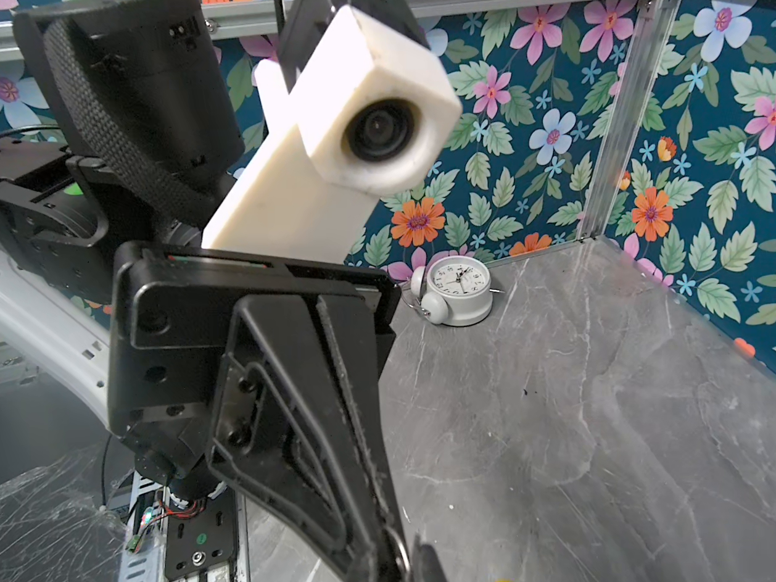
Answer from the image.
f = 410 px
Could you estimate how far the round white alarm clock is from the camera, in millimetres?

662 mm

More than 200 mm wide: is that true of the round white alarm clock? (Y/N)

N

